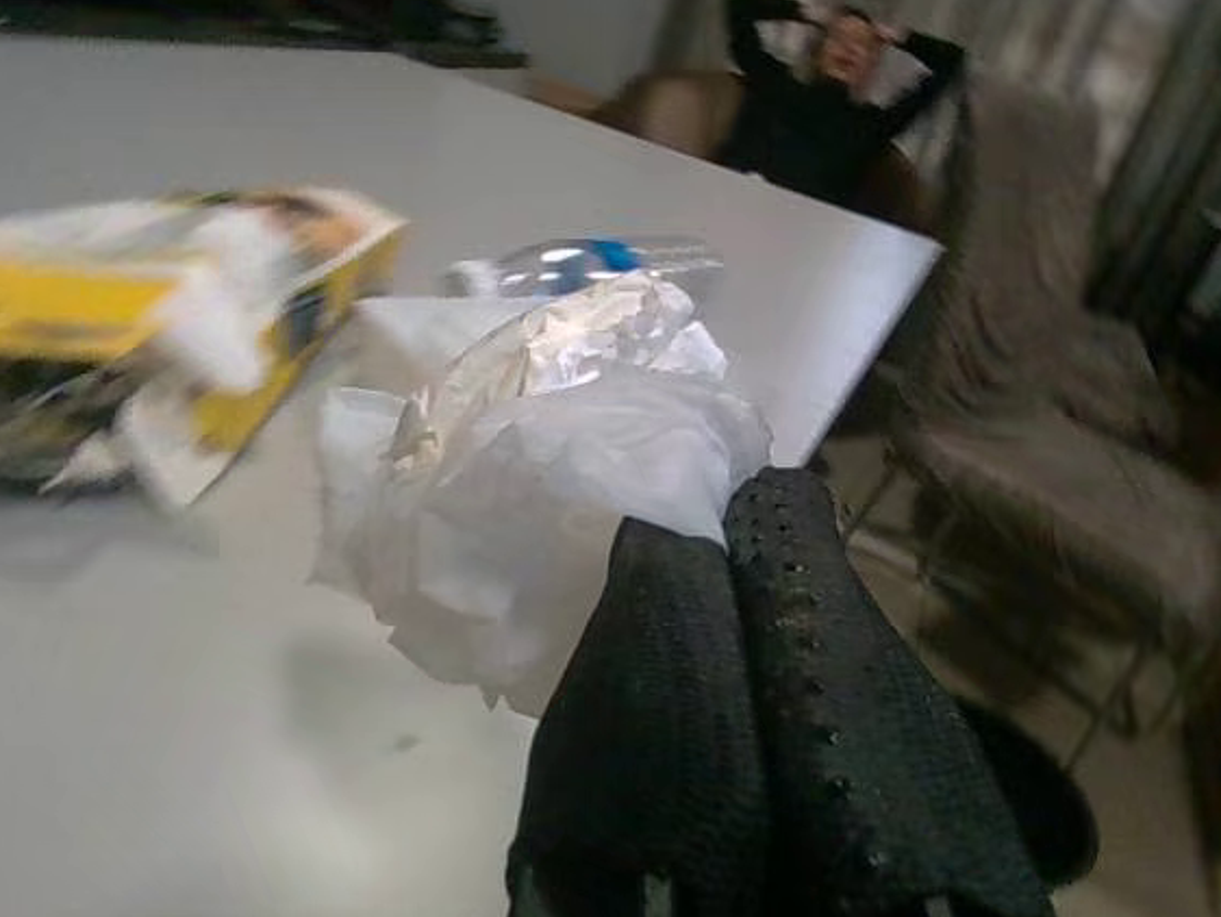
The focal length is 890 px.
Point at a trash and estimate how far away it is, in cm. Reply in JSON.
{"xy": [479, 490], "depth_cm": 10.1}
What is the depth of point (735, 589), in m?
0.077
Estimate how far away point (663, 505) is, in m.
0.087
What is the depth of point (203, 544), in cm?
25.0
